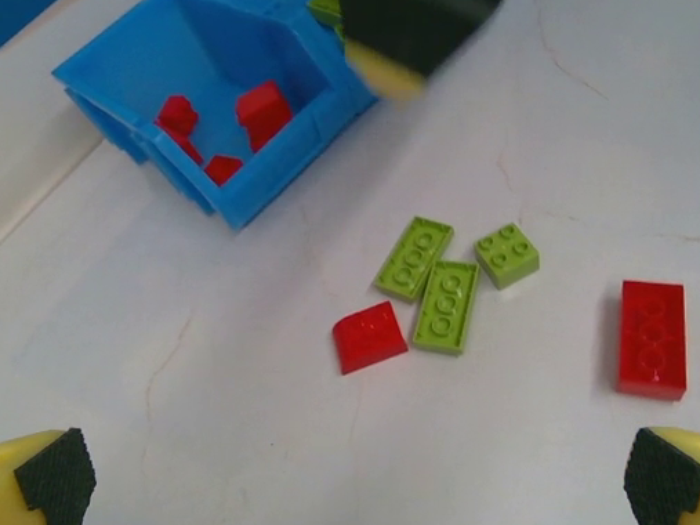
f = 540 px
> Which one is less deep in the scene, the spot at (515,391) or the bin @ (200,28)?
Pretty sure it's the spot at (515,391).
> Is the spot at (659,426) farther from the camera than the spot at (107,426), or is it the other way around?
The spot at (107,426) lies farther out.
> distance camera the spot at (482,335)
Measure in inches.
It's roughly 13.8 inches from the lens.
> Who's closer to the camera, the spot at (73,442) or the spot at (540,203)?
Closer: the spot at (73,442)
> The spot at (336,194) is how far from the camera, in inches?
It's about 18.1 inches away.
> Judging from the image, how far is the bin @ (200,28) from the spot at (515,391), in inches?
17.9 inches
